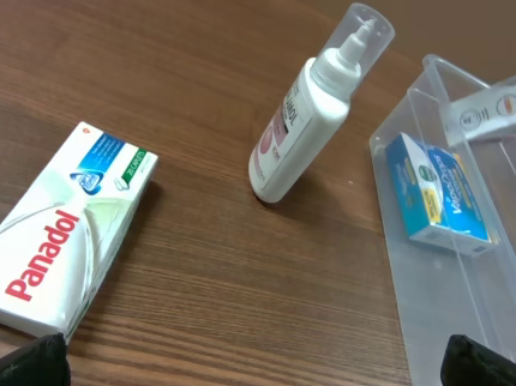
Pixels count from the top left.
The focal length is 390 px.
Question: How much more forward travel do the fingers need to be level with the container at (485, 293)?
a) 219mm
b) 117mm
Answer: b)

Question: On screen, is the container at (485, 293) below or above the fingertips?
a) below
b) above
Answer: b)

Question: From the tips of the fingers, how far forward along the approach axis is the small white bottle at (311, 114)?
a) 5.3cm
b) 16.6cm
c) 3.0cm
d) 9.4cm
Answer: b)

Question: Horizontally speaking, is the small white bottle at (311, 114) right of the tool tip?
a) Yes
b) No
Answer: a)

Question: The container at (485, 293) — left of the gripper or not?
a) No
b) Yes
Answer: a)

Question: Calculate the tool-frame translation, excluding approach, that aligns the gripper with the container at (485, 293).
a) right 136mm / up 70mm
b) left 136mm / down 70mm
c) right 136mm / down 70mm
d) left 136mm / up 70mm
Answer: c)

